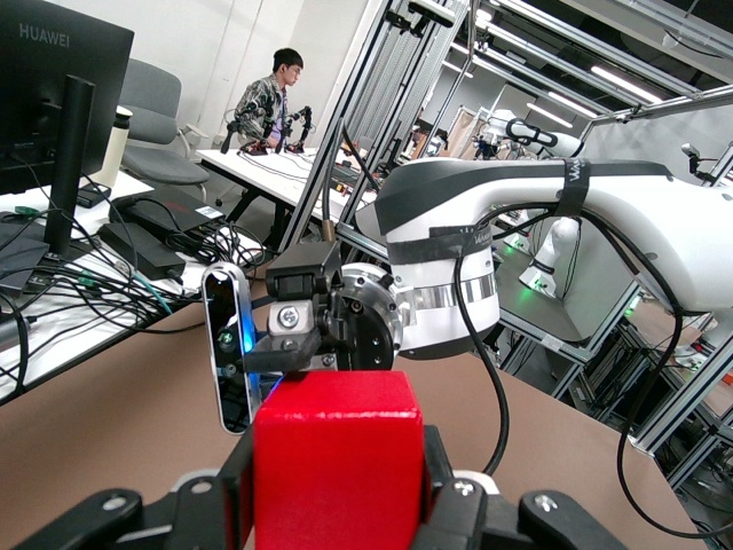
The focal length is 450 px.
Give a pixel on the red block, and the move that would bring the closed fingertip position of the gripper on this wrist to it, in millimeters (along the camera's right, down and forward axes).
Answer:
[339,458], offset (2, -11, -38)

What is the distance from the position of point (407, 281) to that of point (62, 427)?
48.6cm

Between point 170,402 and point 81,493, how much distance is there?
0.18 metres

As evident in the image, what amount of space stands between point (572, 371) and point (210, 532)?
2230 mm

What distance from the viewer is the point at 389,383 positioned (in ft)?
0.51

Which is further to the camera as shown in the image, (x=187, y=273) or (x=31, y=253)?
(x=187, y=273)

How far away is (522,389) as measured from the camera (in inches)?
50.16

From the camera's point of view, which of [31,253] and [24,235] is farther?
[24,235]

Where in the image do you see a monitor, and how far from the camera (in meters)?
(57, 80), 0.797 meters

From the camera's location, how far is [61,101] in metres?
0.82

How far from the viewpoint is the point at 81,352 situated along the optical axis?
0.67 metres

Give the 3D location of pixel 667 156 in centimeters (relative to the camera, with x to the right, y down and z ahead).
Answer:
(147.7, -61.5, 218.7)

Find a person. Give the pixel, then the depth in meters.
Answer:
(266, 100), 2.585 meters

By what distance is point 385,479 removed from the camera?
12.6 centimetres

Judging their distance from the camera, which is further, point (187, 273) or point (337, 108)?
point (337, 108)

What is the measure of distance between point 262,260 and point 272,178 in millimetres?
1169

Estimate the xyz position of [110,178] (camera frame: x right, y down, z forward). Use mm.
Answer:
(-738, -289, 1252)

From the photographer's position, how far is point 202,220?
1183mm

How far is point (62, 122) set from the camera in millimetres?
775

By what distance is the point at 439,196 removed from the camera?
35.4 centimetres
